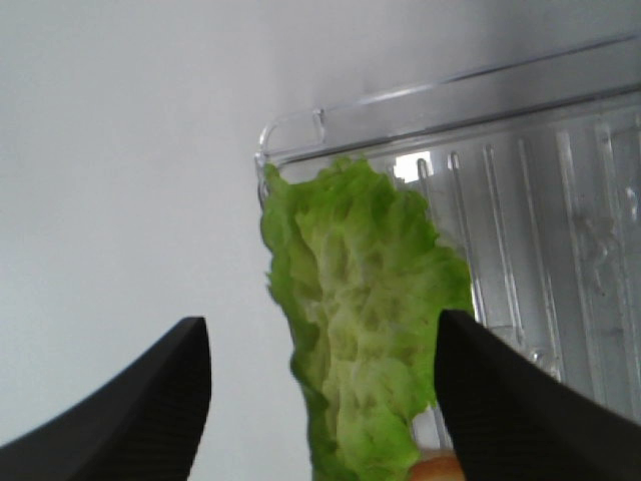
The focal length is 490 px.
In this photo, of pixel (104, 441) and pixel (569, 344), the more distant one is pixel (569, 344).
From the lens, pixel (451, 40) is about 6.3 inches away.
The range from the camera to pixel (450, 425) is 4.4 inches.
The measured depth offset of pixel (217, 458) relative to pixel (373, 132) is 1.8 inches.
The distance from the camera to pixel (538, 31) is 6.0 inches.
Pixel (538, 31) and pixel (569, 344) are 4.0 inches apart.
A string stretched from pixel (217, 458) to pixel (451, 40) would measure 7.7 inches.
